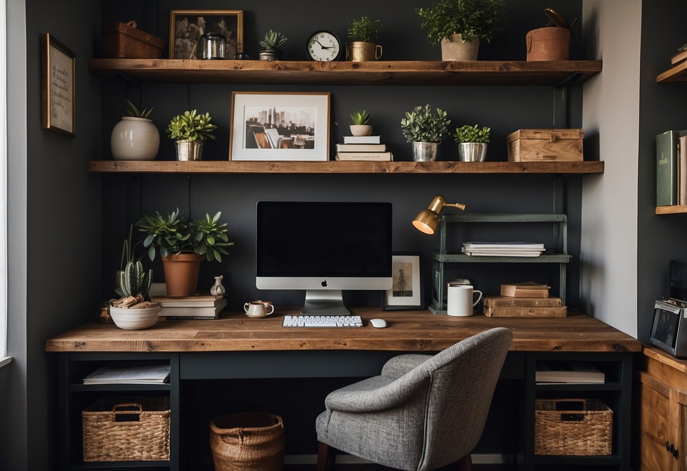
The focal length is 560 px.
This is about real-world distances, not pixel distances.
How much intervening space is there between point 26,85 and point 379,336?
160 cm

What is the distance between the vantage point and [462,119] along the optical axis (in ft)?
9.19

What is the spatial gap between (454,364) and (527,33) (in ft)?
5.97

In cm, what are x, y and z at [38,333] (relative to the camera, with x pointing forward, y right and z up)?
(210, -115, -37)

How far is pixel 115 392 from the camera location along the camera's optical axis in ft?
8.13

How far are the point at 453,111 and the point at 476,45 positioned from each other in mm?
348

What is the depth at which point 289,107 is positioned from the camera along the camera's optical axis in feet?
8.99

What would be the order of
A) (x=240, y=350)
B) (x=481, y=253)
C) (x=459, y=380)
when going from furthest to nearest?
1. (x=481, y=253)
2. (x=240, y=350)
3. (x=459, y=380)

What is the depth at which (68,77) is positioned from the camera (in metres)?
2.31

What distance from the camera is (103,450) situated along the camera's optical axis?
2217mm

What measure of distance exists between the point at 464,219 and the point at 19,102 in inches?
73.8

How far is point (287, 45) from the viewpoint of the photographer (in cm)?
276

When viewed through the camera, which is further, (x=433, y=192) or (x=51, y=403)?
(x=433, y=192)

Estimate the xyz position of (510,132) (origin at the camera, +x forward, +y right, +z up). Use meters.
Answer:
(2.80, 0.83, 0.51)

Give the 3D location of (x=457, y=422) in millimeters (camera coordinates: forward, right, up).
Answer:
(1840, 374, -615)

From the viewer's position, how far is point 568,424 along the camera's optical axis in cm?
225

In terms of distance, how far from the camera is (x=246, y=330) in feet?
7.46

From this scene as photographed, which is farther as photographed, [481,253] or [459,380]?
[481,253]

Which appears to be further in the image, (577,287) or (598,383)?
(577,287)

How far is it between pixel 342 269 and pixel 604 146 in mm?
1306

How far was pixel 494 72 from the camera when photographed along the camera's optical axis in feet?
8.25

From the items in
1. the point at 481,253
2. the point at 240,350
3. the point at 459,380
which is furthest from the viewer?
the point at 481,253

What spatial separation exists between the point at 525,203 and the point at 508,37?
32.6 inches
